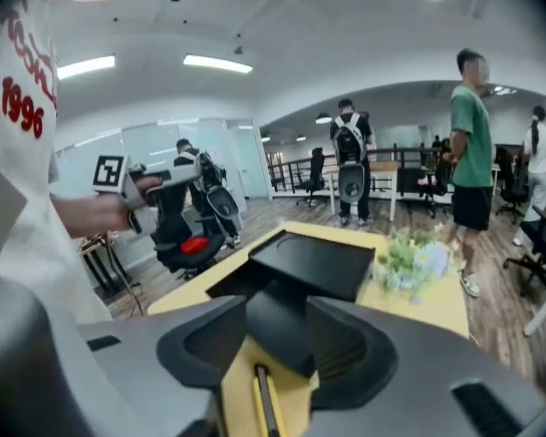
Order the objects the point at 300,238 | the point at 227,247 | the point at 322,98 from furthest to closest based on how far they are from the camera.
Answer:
1. the point at 322,98
2. the point at 227,247
3. the point at 300,238

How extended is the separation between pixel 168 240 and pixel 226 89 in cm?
380.3

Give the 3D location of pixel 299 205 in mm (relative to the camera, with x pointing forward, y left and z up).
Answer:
(3251, -576, 285)

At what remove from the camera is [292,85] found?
2.808 m

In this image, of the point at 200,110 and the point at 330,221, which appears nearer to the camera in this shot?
the point at 330,221

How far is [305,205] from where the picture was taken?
3.164 metres

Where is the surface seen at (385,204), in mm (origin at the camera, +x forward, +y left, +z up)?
(2353, -2030, 265)

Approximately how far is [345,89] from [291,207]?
8.520 ft

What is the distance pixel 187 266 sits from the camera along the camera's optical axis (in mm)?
1090

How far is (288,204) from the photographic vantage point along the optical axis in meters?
3.506

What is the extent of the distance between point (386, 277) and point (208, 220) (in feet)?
4.891

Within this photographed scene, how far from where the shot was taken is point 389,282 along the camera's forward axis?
0.755 ft

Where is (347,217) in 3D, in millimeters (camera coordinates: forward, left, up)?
(2018, -1059, 18)

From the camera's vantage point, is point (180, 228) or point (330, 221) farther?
point (330, 221)

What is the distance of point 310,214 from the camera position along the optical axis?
2.649 meters

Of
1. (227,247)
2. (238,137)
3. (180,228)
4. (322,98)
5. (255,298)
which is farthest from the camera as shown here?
(238,137)

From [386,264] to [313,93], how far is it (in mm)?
3629

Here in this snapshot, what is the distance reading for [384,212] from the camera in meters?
2.078

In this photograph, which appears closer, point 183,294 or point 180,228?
point 183,294

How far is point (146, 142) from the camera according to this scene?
2119 millimetres

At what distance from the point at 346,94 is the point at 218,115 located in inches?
108.25

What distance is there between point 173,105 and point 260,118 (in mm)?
2210

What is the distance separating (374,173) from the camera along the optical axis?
1.753 meters
